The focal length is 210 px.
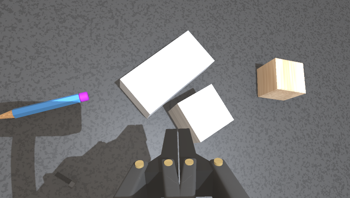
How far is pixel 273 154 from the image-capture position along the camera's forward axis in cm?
28.3

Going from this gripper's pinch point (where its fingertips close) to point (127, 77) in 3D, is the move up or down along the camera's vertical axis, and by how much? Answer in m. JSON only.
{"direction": "up", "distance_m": 0.052}

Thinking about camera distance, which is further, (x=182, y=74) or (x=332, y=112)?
(x=332, y=112)

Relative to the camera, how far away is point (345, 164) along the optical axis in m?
0.31

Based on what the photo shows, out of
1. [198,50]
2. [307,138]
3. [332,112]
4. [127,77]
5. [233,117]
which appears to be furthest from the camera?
[332,112]

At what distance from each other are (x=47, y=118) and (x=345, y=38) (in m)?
0.47

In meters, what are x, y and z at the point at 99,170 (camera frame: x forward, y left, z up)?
(0.228, 0.081, -0.076)

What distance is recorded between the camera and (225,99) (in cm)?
28.5

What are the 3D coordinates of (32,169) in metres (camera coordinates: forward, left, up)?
(0.214, 0.142, -0.070)

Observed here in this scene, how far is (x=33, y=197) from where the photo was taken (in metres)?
0.21

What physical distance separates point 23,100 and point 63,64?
0.06m

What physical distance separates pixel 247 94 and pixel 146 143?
0.15 meters

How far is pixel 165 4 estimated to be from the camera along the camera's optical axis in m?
0.30

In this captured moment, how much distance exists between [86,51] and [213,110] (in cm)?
16.5

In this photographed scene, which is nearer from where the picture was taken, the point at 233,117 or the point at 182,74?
the point at 182,74

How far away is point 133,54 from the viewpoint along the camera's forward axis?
0.882ft

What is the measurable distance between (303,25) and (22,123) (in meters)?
0.42

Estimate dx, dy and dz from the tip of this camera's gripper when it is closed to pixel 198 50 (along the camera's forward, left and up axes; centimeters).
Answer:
(10.7, -2.5, 8.7)

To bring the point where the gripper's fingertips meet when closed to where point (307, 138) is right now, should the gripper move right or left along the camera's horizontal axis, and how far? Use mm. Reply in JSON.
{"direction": "right", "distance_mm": 185}

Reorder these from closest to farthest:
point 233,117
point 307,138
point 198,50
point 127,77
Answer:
point 127,77, point 198,50, point 233,117, point 307,138

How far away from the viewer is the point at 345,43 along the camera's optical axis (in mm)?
366

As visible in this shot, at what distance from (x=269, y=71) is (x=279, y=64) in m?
0.01

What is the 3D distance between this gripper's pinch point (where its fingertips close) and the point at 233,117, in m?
0.15

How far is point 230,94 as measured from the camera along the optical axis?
0.29 metres

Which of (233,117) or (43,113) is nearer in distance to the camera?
(43,113)

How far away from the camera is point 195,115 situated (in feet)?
0.72

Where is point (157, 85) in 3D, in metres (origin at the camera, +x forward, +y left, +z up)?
(0.234, 0.019, 0.015)
